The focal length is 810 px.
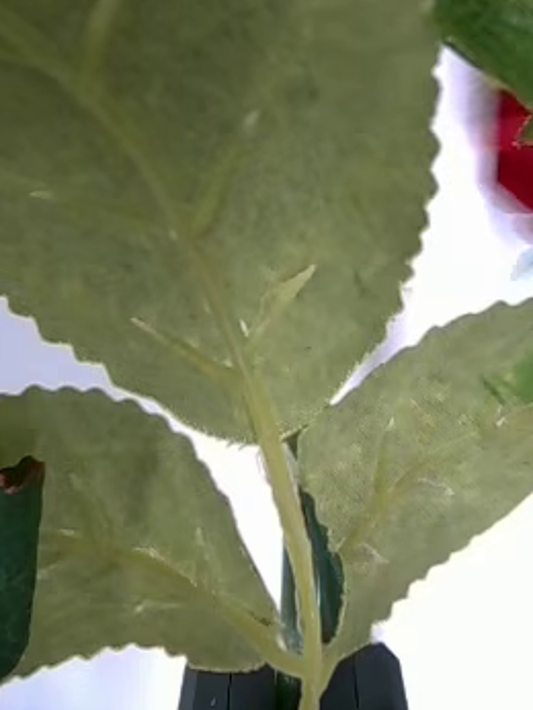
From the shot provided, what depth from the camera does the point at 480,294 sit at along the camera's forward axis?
0.265m

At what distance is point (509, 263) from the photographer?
26.0 cm

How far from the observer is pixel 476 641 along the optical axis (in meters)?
0.323

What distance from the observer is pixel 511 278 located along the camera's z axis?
26.1 cm

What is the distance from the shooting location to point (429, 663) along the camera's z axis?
12.79 inches

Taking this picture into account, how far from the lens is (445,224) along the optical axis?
0.255 metres

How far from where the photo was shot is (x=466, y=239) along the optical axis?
0.257 m

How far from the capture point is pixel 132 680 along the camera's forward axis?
337mm

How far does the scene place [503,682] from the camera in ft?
1.089
